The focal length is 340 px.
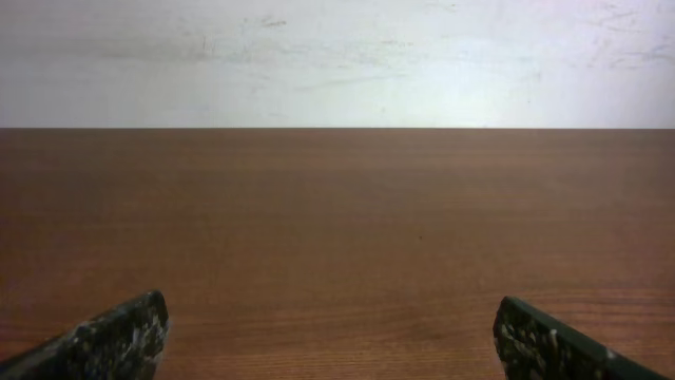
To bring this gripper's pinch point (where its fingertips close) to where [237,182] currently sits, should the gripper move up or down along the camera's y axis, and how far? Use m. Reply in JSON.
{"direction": "up", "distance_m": 0.046}

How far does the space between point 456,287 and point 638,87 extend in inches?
23.83

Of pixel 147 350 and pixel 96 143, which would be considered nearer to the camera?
pixel 147 350

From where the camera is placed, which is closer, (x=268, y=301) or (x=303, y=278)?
(x=268, y=301)

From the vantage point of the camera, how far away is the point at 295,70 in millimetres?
565

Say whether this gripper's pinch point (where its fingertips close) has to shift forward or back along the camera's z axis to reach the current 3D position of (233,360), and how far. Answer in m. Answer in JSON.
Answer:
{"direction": "forward", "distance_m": 0.153}

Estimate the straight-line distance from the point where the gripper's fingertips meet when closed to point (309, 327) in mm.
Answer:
196

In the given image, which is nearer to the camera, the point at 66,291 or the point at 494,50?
the point at 66,291

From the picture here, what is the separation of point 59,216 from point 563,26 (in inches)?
30.15

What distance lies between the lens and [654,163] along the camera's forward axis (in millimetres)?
545

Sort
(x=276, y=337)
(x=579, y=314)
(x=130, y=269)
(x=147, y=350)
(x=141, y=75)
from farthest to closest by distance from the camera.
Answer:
1. (x=141, y=75)
2. (x=130, y=269)
3. (x=579, y=314)
4. (x=276, y=337)
5. (x=147, y=350)

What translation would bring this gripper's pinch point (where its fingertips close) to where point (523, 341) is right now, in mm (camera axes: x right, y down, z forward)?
(46, 3, -12)

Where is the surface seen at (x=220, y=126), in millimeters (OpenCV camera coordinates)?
(-209, -115, 607)

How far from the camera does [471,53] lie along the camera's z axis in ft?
1.864

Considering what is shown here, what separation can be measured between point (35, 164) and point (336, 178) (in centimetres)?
43.0

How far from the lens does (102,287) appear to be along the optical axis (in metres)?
0.301

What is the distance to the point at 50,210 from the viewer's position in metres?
0.392

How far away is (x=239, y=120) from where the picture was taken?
605mm

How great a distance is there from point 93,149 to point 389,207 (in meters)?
0.462

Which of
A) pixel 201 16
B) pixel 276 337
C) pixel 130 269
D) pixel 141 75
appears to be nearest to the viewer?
pixel 276 337

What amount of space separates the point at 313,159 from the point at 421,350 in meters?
0.323

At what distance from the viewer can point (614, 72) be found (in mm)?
601

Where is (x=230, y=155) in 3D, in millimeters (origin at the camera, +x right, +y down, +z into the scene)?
(-164, -54, 518)

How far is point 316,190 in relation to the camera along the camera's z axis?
445 mm

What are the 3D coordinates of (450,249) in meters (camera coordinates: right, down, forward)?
(0.117, 0.061, 0.358)

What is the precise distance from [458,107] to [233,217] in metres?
0.445

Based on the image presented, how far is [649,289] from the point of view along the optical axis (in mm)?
318
